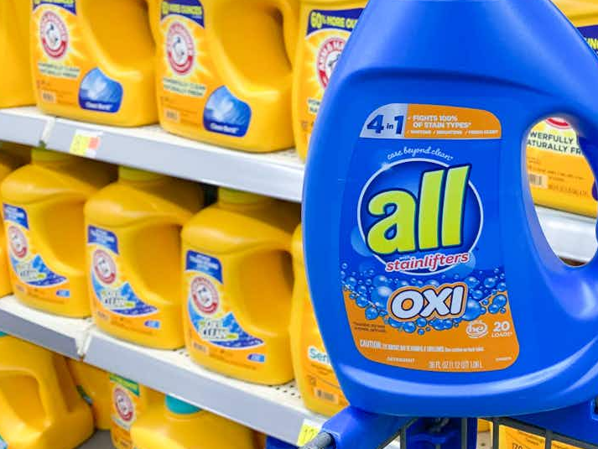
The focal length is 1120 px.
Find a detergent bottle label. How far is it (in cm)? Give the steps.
Location: (427, 242)
Endpoints: (416, 103), (437, 369)
Apparent size = √((437 - 416)² + (369 - 103)²) = 267 px
True size ≈ 12.8 cm
Distance from the camera = focal length × true size / apparent size = 1120 × 12.8 / 267 = 53.7 cm
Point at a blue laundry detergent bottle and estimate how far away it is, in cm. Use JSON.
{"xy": [464, 177], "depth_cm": 52.9}
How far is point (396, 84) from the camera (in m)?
0.53
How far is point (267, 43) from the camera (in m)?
1.10
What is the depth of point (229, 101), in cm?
105.2
